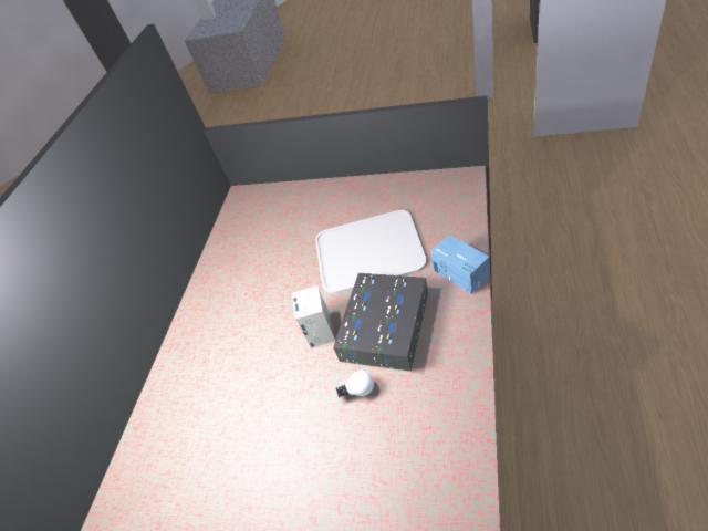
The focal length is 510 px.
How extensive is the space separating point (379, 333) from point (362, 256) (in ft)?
1.003

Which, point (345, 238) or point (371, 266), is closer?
point (371, 266)

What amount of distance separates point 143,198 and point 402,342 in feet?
2.405

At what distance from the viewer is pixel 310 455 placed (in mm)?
1053

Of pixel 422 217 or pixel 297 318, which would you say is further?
pixel 422 217

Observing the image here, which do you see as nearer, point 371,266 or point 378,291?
point 378,291

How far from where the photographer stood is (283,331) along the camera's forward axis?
127.8 centimetres

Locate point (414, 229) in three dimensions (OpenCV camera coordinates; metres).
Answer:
(0.164, -0.098, 1.398)

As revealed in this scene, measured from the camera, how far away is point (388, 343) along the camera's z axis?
3.661 ft

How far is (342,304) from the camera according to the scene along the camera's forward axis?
4.245ft

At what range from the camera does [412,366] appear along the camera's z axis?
113.4 centimetres

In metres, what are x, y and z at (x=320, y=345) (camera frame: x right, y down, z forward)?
(-0.081, 0.192, 1.226)

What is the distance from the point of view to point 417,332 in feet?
3.826

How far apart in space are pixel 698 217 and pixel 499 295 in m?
0.869

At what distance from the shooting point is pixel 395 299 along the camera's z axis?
119.1 centimetres

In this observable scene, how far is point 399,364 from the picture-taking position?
111.8cm

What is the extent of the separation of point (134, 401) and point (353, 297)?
1.896ft
